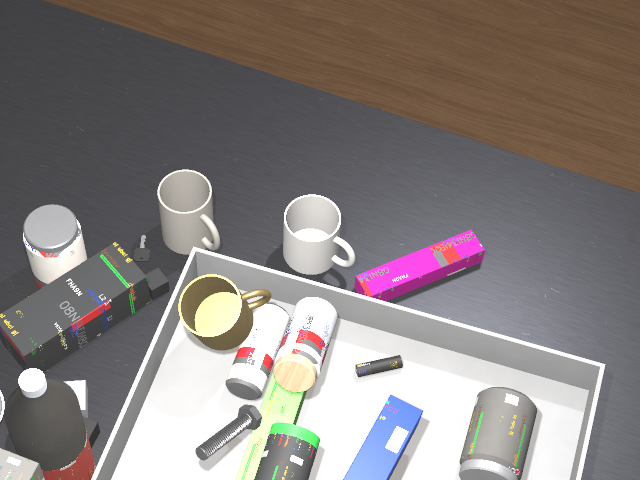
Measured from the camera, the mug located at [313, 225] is 2.0m away.
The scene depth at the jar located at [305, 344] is 1.7m.
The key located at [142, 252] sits 1.9m from the camera.
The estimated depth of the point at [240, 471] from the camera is 1.7m.
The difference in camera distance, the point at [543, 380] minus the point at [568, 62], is -1.1m.
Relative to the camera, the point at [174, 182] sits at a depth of 1.9m.
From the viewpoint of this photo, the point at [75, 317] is 1.8m away.
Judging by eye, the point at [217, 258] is 1.8m from the camera.
